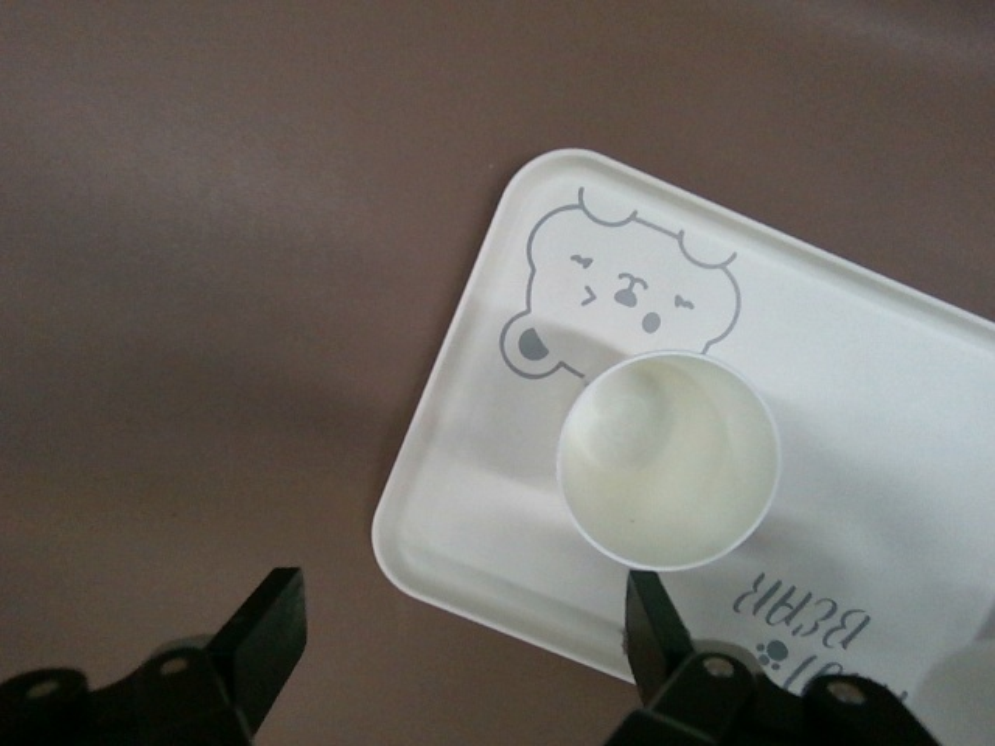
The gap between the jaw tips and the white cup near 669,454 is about 6 inches.
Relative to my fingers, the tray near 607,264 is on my right.
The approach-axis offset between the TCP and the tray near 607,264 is 5 inches.
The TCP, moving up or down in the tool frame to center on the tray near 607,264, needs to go 4 inches up.
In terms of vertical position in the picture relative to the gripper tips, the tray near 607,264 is further up.
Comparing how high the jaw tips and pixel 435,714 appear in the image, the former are higher.
